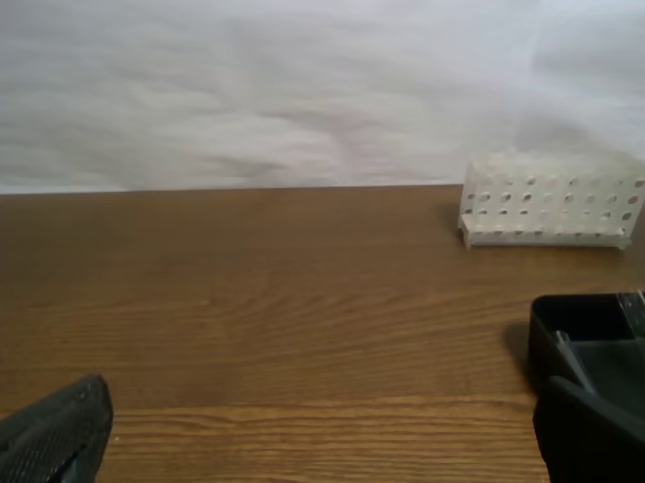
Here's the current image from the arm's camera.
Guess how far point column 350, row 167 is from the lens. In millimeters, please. Point column 350, row 167 sits about 627 millimetres away.
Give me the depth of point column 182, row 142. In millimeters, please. Around 603 millimetres.
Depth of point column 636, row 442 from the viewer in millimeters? 69 millimetres, roughly.
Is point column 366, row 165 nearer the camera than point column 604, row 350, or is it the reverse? Point column 604, row 350 is closer to the camera.
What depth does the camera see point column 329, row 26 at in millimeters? 532 millimetres, roughly.
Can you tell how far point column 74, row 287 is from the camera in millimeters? 431 millimetres, roughly.
